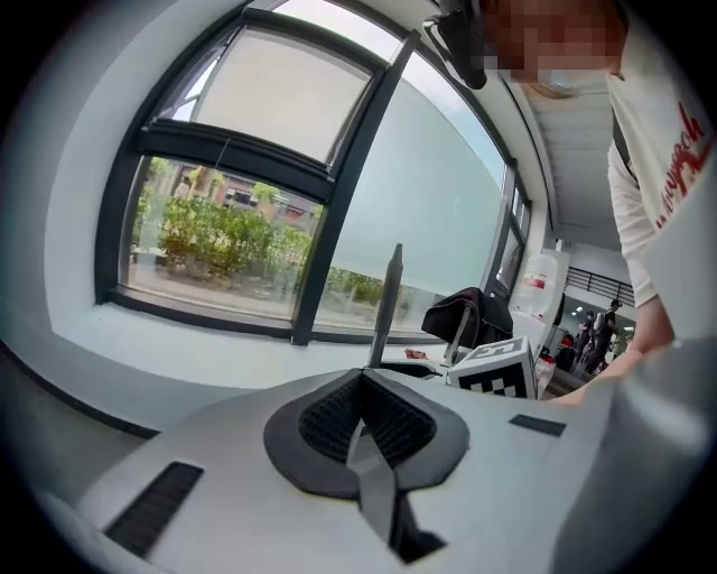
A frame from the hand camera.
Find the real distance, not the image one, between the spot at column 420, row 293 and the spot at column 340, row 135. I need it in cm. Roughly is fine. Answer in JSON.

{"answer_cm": 104}

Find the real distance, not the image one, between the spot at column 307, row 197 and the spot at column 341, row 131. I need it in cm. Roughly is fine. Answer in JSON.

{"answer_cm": 35}

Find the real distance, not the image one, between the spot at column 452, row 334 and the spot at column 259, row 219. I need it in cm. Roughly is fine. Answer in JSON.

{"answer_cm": 92}

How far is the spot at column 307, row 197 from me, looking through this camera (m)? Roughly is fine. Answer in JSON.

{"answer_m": 0.63}

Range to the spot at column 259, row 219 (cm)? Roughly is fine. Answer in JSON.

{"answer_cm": 61}

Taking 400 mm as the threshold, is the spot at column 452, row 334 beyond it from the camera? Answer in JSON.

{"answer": true}

